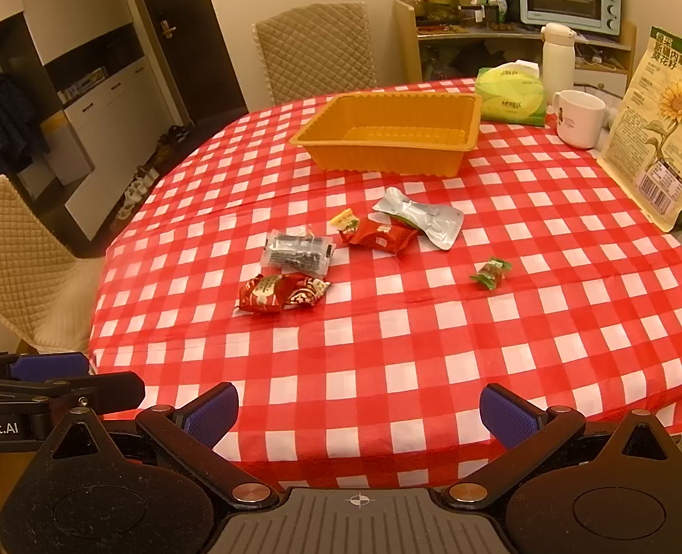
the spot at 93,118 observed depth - 76.6 inches
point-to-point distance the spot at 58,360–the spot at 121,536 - 8.4 inches
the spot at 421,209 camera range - 16.8 inches
